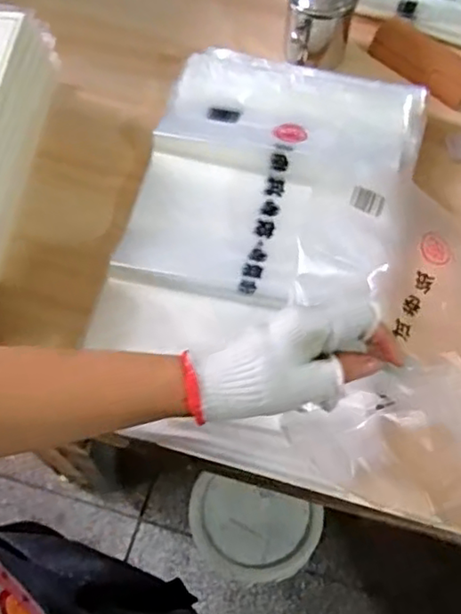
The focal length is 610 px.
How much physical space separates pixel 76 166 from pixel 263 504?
29.10 inches

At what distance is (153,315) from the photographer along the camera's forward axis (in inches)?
25.49

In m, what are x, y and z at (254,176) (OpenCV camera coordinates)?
(0.030, -0.152, 0.733)

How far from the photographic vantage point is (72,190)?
0.76m

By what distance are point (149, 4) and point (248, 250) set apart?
1.485ft

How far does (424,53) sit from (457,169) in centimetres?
16.9

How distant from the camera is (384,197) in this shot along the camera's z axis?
0.66 meters

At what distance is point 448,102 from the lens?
0.81 meters

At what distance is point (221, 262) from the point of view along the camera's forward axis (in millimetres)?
674

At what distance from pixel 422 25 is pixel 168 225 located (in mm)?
477

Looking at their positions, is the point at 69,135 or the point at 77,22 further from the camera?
the point at 77,22

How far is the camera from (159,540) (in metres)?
1.33

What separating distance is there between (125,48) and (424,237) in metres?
0.51

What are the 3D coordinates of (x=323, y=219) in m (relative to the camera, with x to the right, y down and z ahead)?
(0.100, -0.092, 0.657)

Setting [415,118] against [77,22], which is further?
[77,22]

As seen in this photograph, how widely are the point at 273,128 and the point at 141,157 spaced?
0.547ft

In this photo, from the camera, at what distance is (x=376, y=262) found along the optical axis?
62.9cm

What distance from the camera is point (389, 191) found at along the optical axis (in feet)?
2.19

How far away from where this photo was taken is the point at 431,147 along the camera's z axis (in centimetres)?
80.3

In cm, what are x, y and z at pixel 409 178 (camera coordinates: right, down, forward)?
(20.5, -14.5, 70.1)
